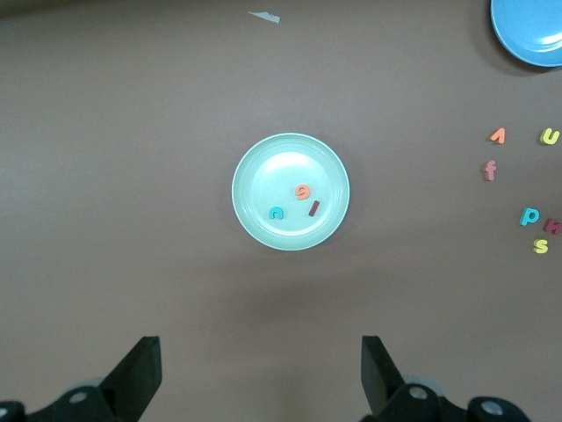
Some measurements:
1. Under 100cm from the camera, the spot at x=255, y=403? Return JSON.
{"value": true}
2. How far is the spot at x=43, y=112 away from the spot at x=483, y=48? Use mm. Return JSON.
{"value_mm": 759}
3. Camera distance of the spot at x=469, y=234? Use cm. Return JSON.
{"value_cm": 59.4}
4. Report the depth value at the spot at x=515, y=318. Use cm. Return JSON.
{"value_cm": 60.8}
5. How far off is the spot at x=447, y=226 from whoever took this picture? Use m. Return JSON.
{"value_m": 0.594}
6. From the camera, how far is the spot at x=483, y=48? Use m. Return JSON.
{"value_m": 0.557}
